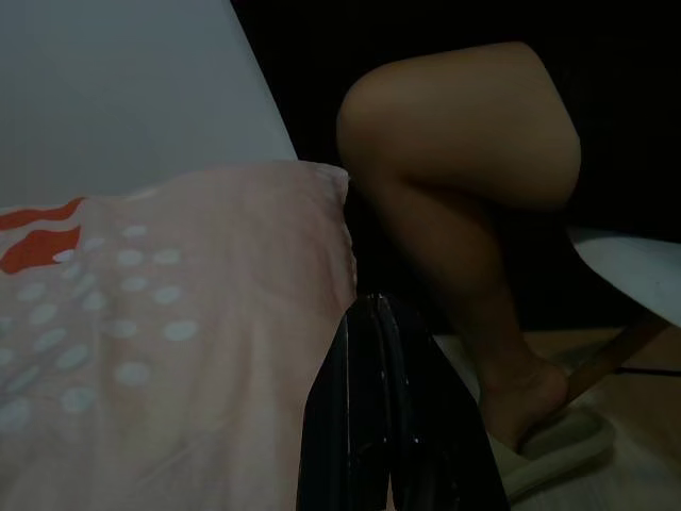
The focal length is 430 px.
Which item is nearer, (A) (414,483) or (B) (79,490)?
(A) (414,483)

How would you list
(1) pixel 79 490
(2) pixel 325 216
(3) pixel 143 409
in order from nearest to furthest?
(1) pixel 79 490 → (3) pixel 143 409 → (2) pixel 325 216

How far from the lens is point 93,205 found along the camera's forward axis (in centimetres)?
31.6

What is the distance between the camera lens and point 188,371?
0.629 ft

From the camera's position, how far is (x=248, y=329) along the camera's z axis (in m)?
0.210

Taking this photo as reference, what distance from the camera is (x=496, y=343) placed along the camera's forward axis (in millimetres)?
578

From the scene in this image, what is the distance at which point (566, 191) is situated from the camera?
1.230ft

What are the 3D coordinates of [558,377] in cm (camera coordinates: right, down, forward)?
(30.5, 17.9, 60.4)

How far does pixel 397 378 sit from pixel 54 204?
423 mm

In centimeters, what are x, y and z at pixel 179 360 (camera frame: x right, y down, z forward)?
(-7.3, 5.0, 19.6)

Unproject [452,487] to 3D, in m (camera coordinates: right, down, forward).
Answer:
(0.016, 0.034, 0.062)

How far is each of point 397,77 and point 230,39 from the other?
157 millimetres

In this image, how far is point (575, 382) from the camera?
595 mm

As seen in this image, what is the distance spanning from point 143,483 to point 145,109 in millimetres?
340

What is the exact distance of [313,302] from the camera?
232 mm

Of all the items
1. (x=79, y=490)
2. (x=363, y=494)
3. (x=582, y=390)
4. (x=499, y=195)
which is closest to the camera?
(x=363, y=494)

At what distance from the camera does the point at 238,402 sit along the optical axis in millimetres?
182

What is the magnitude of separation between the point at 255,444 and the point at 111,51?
0.383 metres

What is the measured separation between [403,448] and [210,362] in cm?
14.6

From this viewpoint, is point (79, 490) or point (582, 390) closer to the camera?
point (79, 490)

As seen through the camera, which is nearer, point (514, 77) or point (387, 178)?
point (514, 77)

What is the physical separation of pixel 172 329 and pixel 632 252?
1.270ft

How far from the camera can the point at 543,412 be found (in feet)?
2.045
